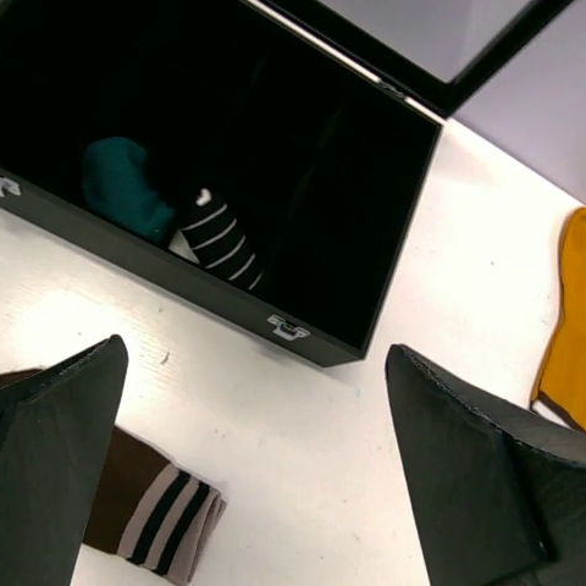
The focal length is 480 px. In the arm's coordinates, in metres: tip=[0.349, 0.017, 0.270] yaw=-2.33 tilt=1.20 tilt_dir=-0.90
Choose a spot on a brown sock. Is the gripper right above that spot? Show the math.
Brown sock: pixel (155, 515)
Spot straight below the gripper: (160, 403)
Offset right in the picture ≈ 0.002 m
Offset up in the picture ≈ -0.082 m
Picture right, in the arm's axes = (cos(yaw), sin(yaw)) = (cos(-2.33), sin(-2.33)) = (-0.688, -0.725)
Picture up, in the arm's axes = (-sin(yaw), cos(yaw)) = (0.725, -0.688)
Move = offset right * picture right + offset up * picture up = 0.002 * (-0.688, -0.725) + (-0.082) * (0.725, -0.688) = (-0.061, 0.055) m
Target = tip + move = (0.349, 0.017) + (-0.061, 0.055) = (0.288, 0.072) m
Distance to move = sqrt((-0.061)^2 + 0.055^2) = 0.082 m
Lined up (within 0.02 m)? 0.082 >= 0.02, so no
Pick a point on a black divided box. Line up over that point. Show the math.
Black divided box: pixel (315, 147)
Spot straight below the gripper: (160, 403)
Offset right in the picture ≈ 0.116 m
Offset up in the picture ≈ 0.235 m
Picture right, in the arm's axes = (cos(yaw), sin(yaw)) = (cos(-2.33), sin(-2.33)) = (-0.688, -0.725)
Picture up, in the arm's axes = (-sin(yaw), cos(yaw)) = (0.725, -0.688)
Move = offset right * picture right + offset up * picture up = 0.116 * (-0.688, -0.725) + 0.235 * (0.725, -0.688) = (0.091, -0.246) m
Target = tip + move = (0.349, 0.017) + (0.091, -0.246) = (0.440, -0.229) m
Distance to move = sqrt(0.091^2 + (-0.246)^2) = 0.262 m
Lined up to begin with (within 0.02 m)? 0.262 >= 0.02, so no
